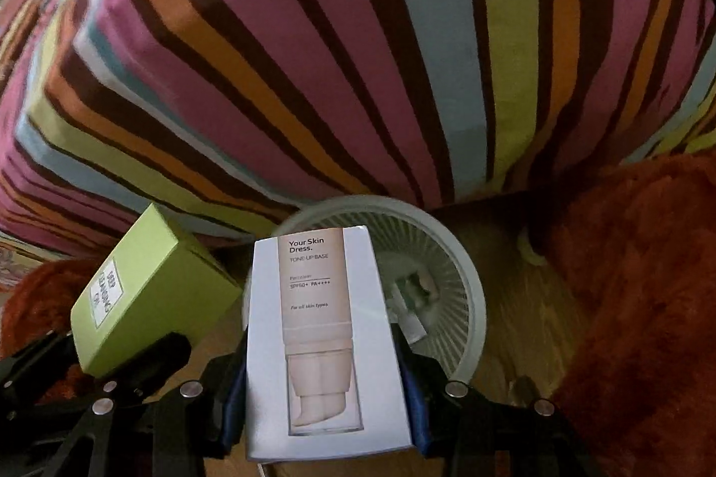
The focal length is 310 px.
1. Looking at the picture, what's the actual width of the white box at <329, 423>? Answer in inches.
1.9
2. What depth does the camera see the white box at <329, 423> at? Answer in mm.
80
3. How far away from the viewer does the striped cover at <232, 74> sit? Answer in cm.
11.1
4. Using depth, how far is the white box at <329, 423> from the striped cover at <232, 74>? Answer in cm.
13.5
